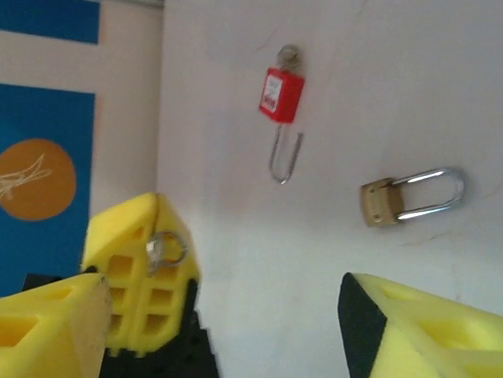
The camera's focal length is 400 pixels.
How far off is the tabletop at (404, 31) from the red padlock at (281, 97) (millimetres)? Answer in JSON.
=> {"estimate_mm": 125}
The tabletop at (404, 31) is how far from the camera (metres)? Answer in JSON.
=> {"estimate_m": 0.264}
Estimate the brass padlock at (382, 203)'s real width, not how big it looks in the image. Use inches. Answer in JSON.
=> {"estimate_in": 1.0}
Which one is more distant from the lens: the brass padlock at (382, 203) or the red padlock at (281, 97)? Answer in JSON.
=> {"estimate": "red padlock"}
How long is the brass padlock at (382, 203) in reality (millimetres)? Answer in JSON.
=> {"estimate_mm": 68}
